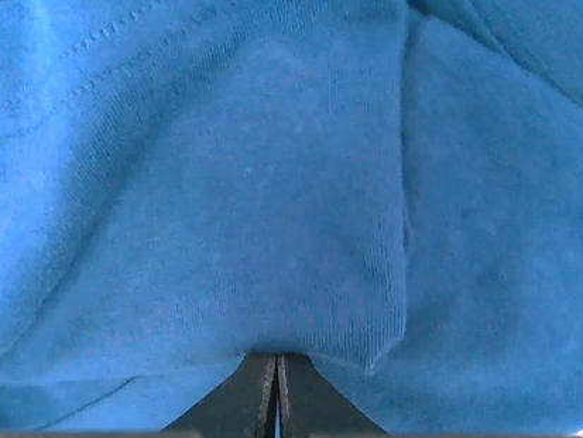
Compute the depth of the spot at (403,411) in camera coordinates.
12.8 cm
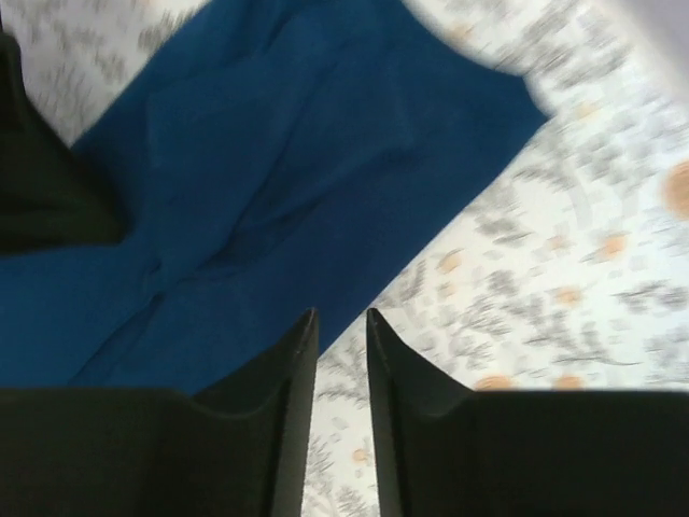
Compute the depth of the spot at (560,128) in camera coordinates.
28.2 cm
